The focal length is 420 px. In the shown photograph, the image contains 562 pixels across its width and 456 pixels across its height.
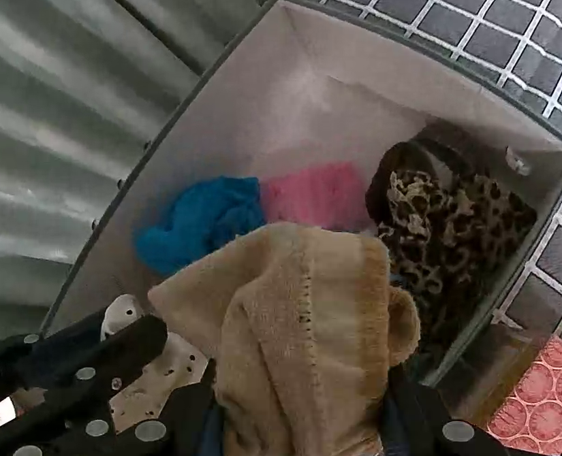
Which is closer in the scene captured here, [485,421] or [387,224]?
[485,421]

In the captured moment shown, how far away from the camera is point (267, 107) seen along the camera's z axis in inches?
12.02

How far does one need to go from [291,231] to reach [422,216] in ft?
0.333

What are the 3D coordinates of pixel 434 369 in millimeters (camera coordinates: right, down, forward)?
(75, 70, 189)

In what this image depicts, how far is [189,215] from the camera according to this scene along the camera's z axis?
0.813 ft

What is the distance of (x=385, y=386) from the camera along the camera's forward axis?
0.092 metres

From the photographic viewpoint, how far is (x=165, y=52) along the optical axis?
0.827 m

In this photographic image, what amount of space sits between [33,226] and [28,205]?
6.2 cm

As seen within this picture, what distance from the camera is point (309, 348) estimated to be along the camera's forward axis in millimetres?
89

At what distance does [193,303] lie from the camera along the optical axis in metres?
0.117

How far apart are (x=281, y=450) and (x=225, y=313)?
0.129 ft

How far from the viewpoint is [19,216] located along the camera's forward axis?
0.800 meters

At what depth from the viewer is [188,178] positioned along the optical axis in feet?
0.931

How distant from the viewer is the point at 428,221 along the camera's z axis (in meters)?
0.187

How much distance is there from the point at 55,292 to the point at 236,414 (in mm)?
1101

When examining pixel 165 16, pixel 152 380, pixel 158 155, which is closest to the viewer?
pixel 152 380

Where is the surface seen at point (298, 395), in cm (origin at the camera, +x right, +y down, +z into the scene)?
(0.4, 3.7, 8.7)

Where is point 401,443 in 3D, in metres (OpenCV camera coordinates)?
(0.025, 0.045, 0.077)

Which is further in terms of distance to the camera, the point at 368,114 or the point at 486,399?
the point at 368,114

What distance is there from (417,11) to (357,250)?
0.965ft

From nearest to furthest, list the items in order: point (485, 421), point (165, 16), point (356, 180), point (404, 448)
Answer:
point (404, 448) < point (485, 421) < point (356, 180) < point (165, 16)

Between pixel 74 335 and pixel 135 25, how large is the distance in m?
0.749

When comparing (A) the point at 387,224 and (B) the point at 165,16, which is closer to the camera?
(A) the point at 387,224
